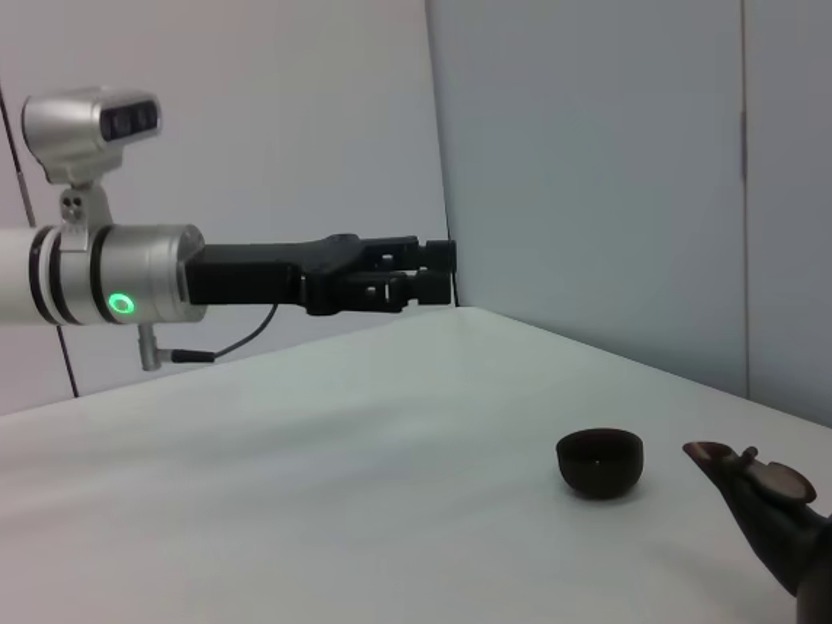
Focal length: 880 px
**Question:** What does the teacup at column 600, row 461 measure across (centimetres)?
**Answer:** It measures about 4.9 cm.

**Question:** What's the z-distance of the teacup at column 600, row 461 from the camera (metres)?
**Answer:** 0.509 m.

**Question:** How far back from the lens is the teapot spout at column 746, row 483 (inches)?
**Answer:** The camera is 13.4 in from the teapot spout at column 746, row 483.

